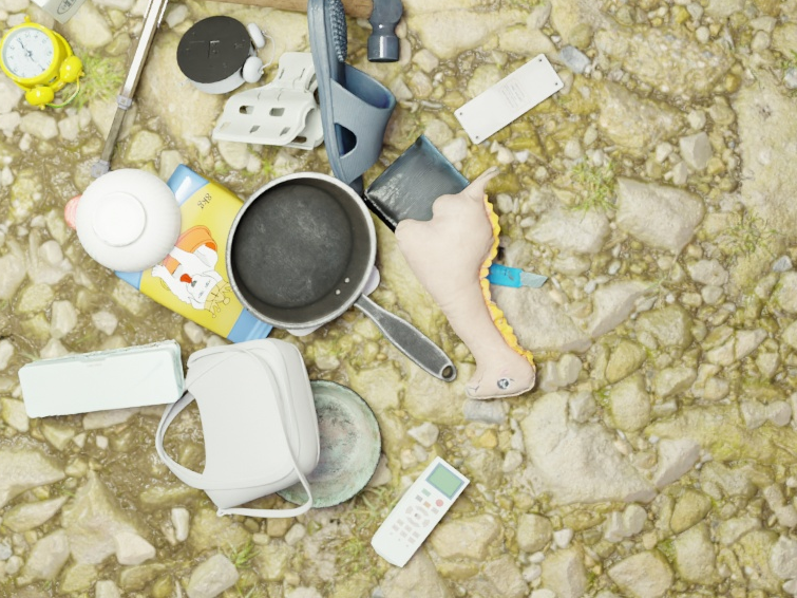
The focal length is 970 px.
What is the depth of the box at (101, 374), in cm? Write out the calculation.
Opposite edges: (21, 393), (183, 369)
Real size ~ 19.8 cm
Apparent size = sqrt((183 - 21)**2 + (393 - 369)**2) = 164 px
Depth = focal length * real size / apparent size = 970 * 19.8 / 164 = 117.1 cm
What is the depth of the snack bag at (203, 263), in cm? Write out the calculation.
Opposite edges: (119, 272), (243, 341)
Real size ~ 17.3 cm
Apparent size = sqrt((243 - 119)**2 + (341 - 272)**2) = 142 px
Depth = focal length * real size / apparent size = 970 * 17.3 / 142 = 118.2 cm
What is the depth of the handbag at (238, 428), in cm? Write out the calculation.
Opposite edges: (255, 340), (254, 517)
Real size ~ 21.1 cm
Apparent size = sqrt((255 - 254)**2 + (517 - 340)**2) = 177 px
Depth = focal length * real size / apparent size = 970 * 21.1 / 177 = 115.6 cm
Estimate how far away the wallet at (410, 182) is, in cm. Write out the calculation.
Opposite edges: (381, 220), (446, 157)
Real size ~ 11.3 cm
Apparent size = sqrt((446 - 381)**2 + (220 - 157)**2) = 91 px
Depth = focal length * real size / apparent size = 970 * 11.3 / 91 = 120.5 cm
